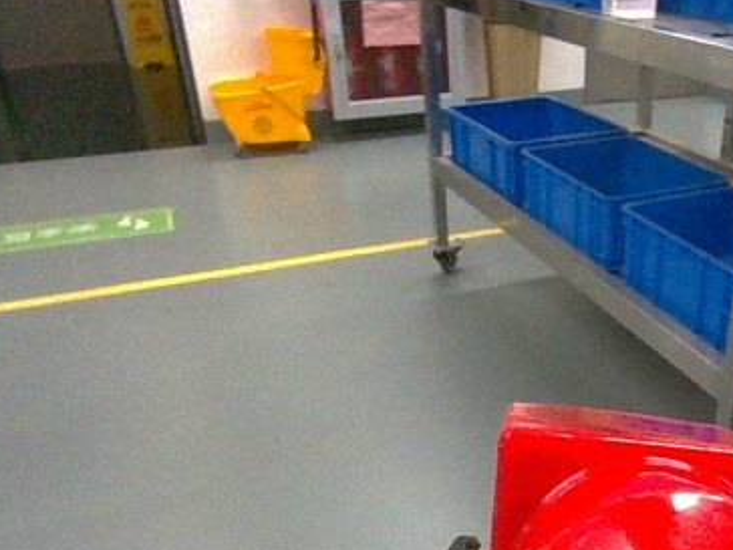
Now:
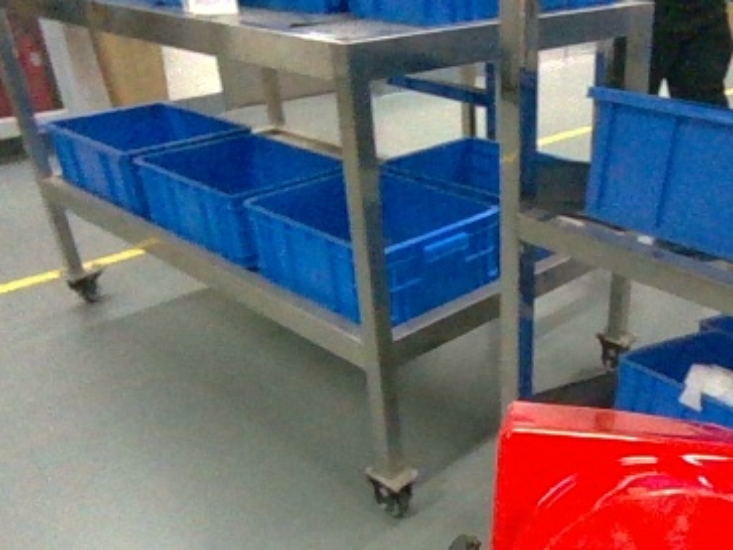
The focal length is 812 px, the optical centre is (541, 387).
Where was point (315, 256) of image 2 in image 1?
[686, 272]
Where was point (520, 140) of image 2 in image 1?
out of view
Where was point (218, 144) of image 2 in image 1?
[597, 143]
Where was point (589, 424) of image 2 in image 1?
moved
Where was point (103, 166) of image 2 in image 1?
[491, 153]
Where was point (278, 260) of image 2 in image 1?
[644, 269]
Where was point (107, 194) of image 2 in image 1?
[488, 179]
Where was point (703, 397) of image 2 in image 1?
out of view
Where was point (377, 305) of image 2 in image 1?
out of view
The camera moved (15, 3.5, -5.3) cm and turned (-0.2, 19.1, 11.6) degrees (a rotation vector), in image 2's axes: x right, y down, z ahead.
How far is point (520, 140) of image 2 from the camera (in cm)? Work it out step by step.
Same point in image 1: out of view, so can't triangulate
Estimated depth ≈ 111.5 cm
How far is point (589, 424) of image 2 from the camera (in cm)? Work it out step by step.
Same point in image 1: it moved, so can't triangulate
Estimated depth ≈ 8.4 cm
